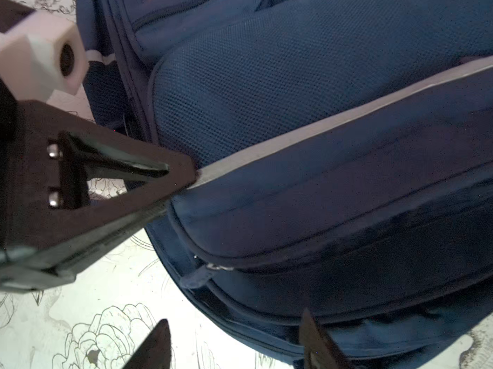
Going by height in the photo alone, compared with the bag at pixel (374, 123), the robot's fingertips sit lower.
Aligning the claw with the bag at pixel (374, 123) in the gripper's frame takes 2.8 inches to the right and 2.6 inches up.
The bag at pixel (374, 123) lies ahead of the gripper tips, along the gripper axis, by 2.3 inches.
